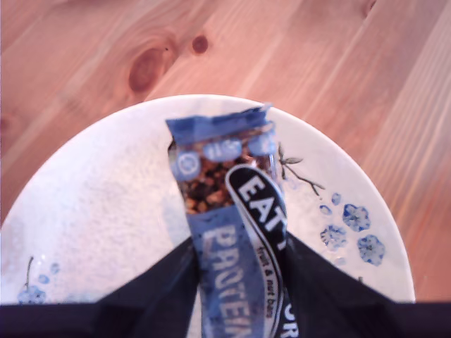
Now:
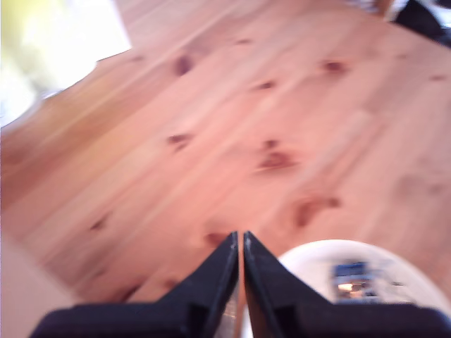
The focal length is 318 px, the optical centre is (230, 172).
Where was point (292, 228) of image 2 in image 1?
[125, 96]
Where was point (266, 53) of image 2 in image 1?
out of view
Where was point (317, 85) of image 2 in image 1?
out of view
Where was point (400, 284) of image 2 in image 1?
[300, 159]
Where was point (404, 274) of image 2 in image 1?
[304, 141]
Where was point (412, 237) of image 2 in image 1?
[324, 87]
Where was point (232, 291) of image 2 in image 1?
on the gripper
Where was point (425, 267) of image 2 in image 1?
[344, 131]
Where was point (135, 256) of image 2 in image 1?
out of view
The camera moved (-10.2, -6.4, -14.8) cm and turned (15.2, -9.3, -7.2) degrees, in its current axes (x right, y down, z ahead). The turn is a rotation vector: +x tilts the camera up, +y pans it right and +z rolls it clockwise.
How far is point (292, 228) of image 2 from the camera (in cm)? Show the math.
In image 1: (125, 96)
Lens distortion: small
Without the rotation = (125, 96) rotated by (-15.2, 9.3, 7.2) degrees = (187, 174)
Parallax in x = 187 - 292 = -105 px
Pixels from centre = 187 - 230 = -43 px
Depth = (focal length × move right - pixels from centre × move ahead) / parallax = (318 × (-10.2) - (-43) × (-14.8)) / (-105) = (-3243.6 - 636.4) / (-105) = -3880 / (-105) = 37.0 cm
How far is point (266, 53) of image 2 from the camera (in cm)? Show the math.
In image 1: out of view, so can't triangulate
Depth ≈ 52.0 cm
